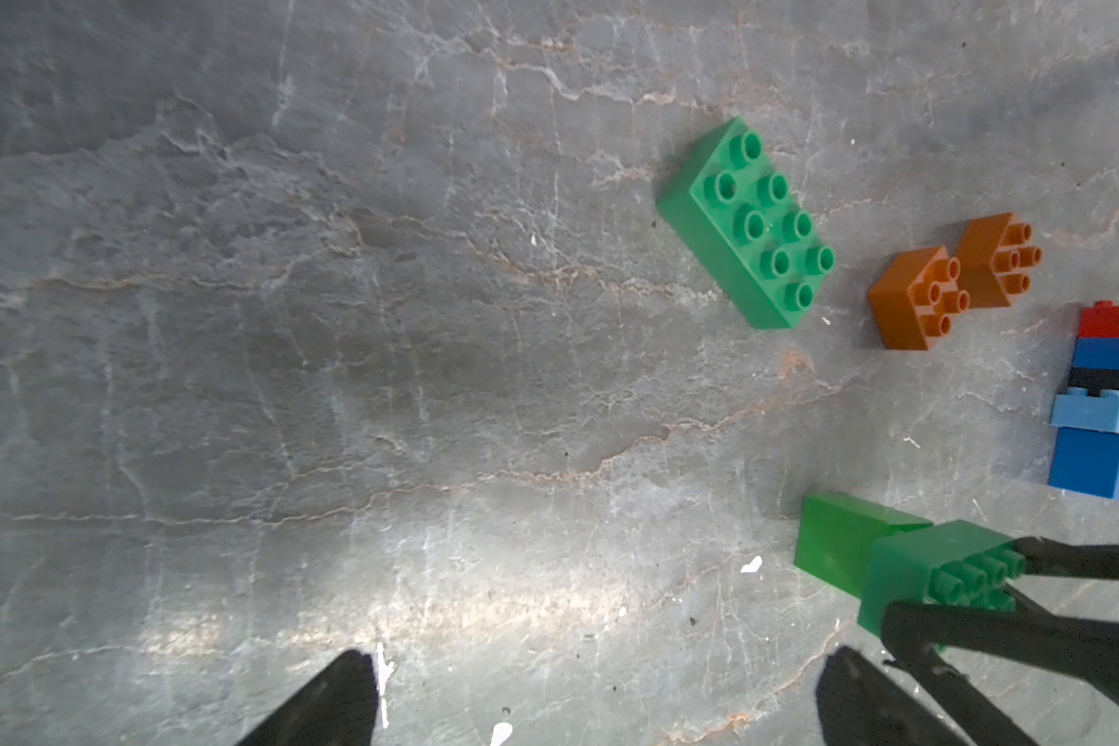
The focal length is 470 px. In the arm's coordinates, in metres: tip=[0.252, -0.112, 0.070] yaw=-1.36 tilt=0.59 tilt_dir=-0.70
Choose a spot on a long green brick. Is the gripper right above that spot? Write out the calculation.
Long green brick: at (732, 210)
Where the gripper would land: (501, 549)
Error right in the image ≈ 0.074 m
Error up in the image ≈ 0.102 m
Image right, in the arm's axes = (cos(yaw), sin(yaw)) = (cos(-1.36), sin(-1.36)) = (0.209, -0.978)
Image up, in the arm's axes = (-sin(yaw), cos(yaw)) = (0.978, 0.209)
Move = error right * image right + error up * image up = 0.074 * (0.209, -0.978) + 0.102 * (0.978, 0.209) = (0.115, -0.051) m
Target = tip + move = (0.252, -0.112) + (0.115, -0.051) = (0.367, -0.163) m
Length of the move = sqrt(0.115^2 + (-0.051)^2) = 0.126 m
Lined up (within 0.02 m)? 0.126 >= 0.02, so no
